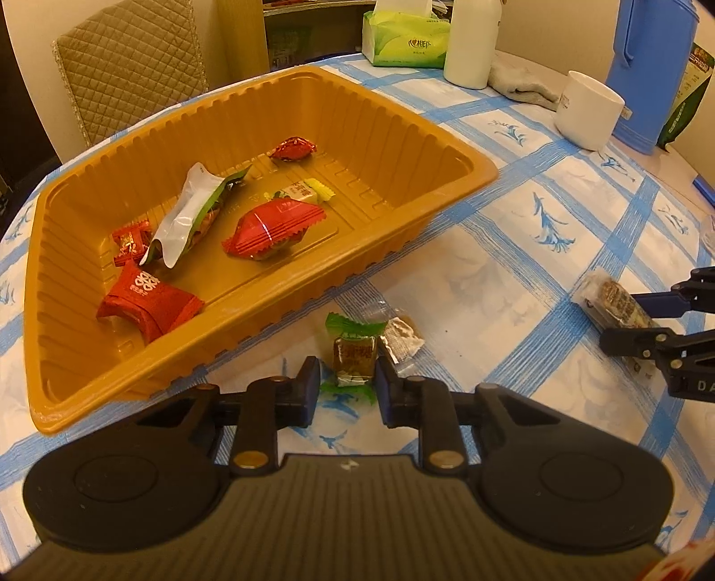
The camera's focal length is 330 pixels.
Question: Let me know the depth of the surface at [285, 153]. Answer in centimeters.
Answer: about 26.2 centimeters

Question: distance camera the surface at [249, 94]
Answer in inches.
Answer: about 9.6 inches

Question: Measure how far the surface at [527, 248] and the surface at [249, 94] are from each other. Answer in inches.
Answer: about 10.2 inches

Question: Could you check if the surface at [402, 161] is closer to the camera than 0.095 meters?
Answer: no

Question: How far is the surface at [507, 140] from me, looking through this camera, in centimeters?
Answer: about 31.6 centimeters

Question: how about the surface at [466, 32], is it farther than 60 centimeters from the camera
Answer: no

